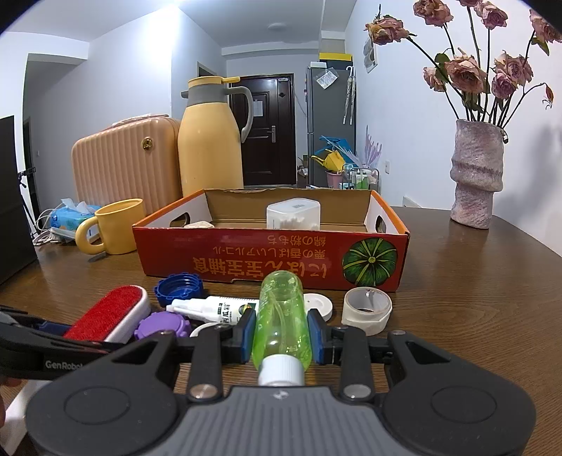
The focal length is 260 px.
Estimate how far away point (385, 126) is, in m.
1.697
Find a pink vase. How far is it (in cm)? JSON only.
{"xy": [477, 171], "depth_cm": 42.1}
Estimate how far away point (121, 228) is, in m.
0.378
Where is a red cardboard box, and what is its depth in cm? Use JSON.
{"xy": [360, 244], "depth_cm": 25.4}
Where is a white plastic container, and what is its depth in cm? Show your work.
Pixel: (297, 213)
Edges: (266, 213), (320, 214)
Size in pixels = sqrt((320 - 266)^2 + (214 - 213)^2) = 54 px
Actual size ≈ 6.3 cm
Distance from the camera = focal length * actual size / size in pixels = 260 * 6.3 / 54 = 30.3 cm
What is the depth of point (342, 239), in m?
0.255
